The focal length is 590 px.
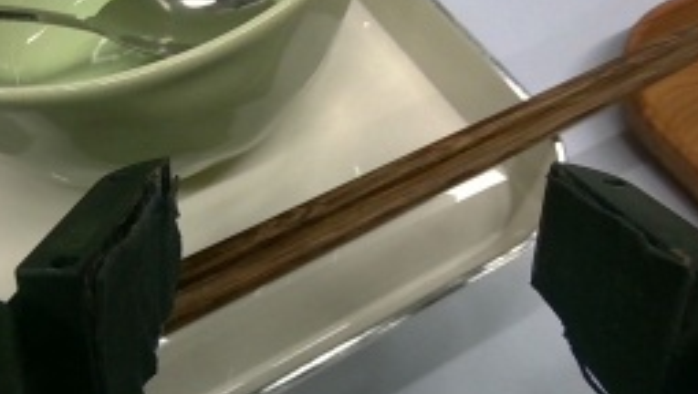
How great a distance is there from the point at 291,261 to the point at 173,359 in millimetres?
37

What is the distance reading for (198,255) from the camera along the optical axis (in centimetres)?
11.8

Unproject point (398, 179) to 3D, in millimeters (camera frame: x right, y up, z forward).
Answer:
(10, 4, 129)

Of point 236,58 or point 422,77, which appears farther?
point 422,77

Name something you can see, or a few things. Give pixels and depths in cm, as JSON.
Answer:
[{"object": "metal spoon", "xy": [176, 1], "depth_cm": 14.9}]

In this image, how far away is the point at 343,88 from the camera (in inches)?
6.66

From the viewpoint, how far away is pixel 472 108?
161mm

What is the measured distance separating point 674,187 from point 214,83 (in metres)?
0.121

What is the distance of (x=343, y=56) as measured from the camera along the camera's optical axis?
0.175 metres

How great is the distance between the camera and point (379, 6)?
18.0cm

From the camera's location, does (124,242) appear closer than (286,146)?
Yes

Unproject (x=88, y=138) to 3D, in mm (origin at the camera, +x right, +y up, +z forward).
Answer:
(-46, 10, 101)

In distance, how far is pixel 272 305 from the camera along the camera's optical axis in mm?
136

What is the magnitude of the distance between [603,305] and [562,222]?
1.3 cm

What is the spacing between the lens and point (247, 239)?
120 millimetres

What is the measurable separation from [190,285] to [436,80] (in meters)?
0.096

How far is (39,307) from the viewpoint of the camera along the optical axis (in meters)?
0.065

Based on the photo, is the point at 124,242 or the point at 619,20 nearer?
the point at 124,242
